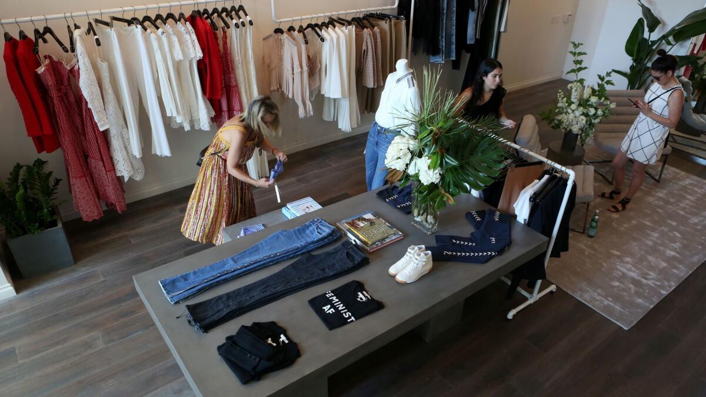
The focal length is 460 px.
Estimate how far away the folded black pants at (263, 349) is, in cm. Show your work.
Edges: (232, 372), (286, 330)
True size: about 24.5 cm
Apparent size = sqrt((286 - 232)^2 + (372 - 330)^2) = 68 px
Distance = focal length * true size / apparent size = 460 * 24.5 / 68 = 165.7 cm
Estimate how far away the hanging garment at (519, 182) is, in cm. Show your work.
Edges: (539, 161), (502, 211)
True size: about 35.5 cm
Apparent size = sqrt((539 - 502)^2 + (211 - 161)^2) = 62 px
Distance = focal length * true size / apparent size = 460 * 35.5 / 62 = 263.4 cm
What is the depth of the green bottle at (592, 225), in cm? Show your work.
Edges: (597, 209), (590, 237)
True size: about 22.8 cm
Apparent size = sqrt((597 - 590)^2 + (237 - 209)^2) = 29 px
Distance = focal length * true size / apparent size = 460 * 22.8 / 29 = 361.7 cm
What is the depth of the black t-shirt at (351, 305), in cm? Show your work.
Edges: (308, 301), (384, 306)
True size: about 31.7 cm
Apparent size = sqrt((384 - 308)^2 + (306 - 301)^2) = 76 px
Distance = focal length * true size / apparent size = 460 * 31.7 / 76 = 191.9 cm
